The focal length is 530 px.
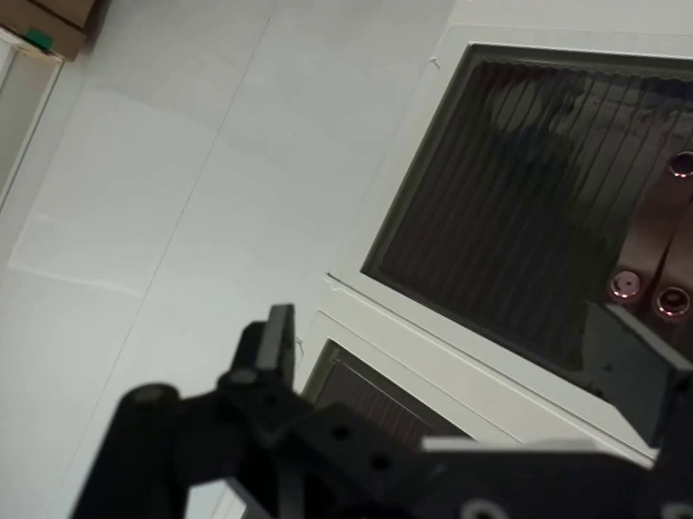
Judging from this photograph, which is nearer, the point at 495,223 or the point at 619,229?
the point at 619,229

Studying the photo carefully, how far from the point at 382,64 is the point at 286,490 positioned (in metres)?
0.929

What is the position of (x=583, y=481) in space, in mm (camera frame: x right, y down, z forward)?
(40, 37, 89)

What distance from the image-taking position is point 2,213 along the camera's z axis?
6.803 ft

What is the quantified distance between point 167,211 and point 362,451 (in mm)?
1248

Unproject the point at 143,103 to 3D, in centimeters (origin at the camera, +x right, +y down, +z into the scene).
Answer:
(-59.0, -45.4, 153.1)

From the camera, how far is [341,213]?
890 millimetres

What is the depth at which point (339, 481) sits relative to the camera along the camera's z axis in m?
0.085

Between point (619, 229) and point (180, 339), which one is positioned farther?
point (180, 339)

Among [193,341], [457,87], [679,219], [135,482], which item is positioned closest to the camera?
[135,482]

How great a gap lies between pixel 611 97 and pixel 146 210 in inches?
46.54

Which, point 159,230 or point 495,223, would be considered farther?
point 159,230

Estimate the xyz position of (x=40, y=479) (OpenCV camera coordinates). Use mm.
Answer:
(-734, 530, 1261)

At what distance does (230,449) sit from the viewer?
0.113 m

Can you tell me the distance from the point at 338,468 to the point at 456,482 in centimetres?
1.8

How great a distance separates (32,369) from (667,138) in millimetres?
1622

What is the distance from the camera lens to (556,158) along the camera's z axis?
0.353 meters

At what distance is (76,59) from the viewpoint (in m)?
2.039

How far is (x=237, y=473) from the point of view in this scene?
0.378 feet

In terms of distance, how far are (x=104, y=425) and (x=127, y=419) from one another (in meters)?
1.209

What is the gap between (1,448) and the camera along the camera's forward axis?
145.5 centimetres

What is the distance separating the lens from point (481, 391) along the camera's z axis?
13.42 inches

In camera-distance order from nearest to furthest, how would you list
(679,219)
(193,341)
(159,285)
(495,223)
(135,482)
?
(135,482)
(679,219)
(495,223)
(193,341)
(159,285)
